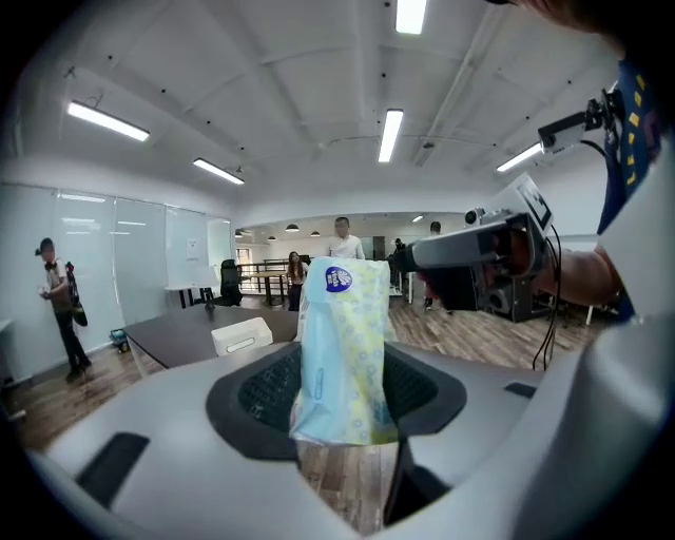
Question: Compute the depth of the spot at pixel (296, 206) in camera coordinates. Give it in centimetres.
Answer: 404 centimetres.

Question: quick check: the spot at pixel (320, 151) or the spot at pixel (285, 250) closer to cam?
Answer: The spot at pixel (320, 151).

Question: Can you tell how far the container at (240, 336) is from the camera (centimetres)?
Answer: 57 centimetres.

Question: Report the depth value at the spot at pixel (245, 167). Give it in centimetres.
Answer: 349 centimetres.

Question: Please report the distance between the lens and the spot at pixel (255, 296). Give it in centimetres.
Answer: 432 centimetres.

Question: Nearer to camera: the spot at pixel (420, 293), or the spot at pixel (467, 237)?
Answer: The spot at pixel (467, 237).

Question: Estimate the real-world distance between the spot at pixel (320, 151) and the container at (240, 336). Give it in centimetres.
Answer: 417 centimetres.

